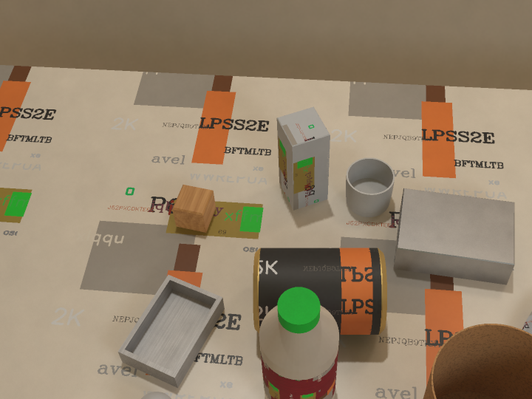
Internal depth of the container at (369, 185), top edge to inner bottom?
29 mm
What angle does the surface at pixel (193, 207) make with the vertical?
89°
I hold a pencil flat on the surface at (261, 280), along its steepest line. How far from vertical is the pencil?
72°
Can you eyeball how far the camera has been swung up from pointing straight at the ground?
37°
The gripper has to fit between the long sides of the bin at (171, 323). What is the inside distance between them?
48 mm
